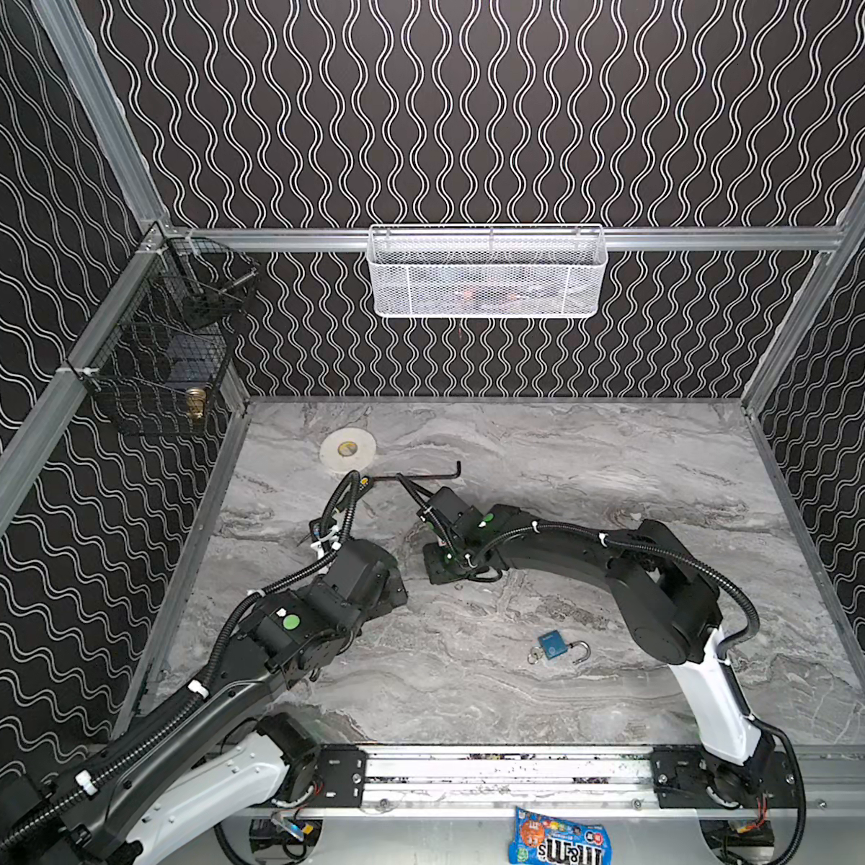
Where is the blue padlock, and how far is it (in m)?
(553, 644), 0.874 m
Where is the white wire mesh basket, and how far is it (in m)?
(482, 272), 0.615 m
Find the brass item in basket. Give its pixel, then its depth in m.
(196, 397), 0.827 m
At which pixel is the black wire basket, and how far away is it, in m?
(158, 360), 0.956 m
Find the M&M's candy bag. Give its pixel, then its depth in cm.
(536, 838), 70.1 cm
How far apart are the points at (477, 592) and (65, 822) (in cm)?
62.5
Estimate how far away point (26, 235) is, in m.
0.662
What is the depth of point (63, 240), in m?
0.722
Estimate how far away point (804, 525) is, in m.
1.076
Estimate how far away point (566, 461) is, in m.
1.121
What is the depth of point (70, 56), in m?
0.727
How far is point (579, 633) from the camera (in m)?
0.895
